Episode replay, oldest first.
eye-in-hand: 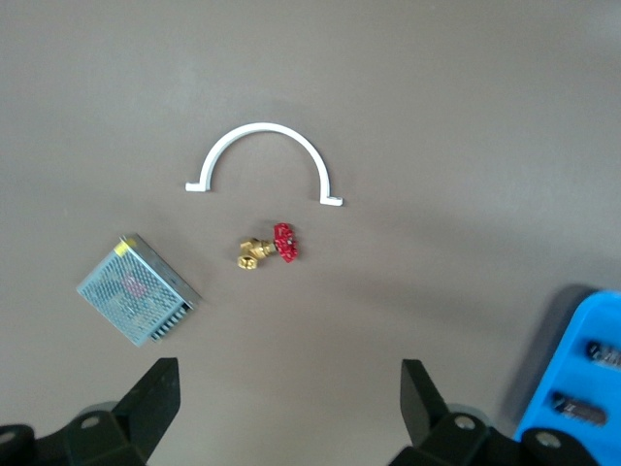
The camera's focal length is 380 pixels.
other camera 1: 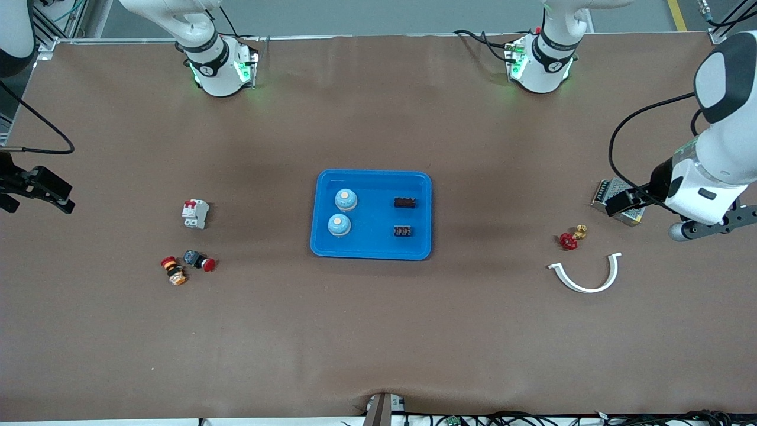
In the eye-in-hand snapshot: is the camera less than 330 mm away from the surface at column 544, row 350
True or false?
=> false
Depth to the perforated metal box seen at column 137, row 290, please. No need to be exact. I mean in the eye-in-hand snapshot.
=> ~499 mm
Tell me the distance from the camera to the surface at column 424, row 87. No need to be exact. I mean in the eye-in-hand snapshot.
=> ~464 mm
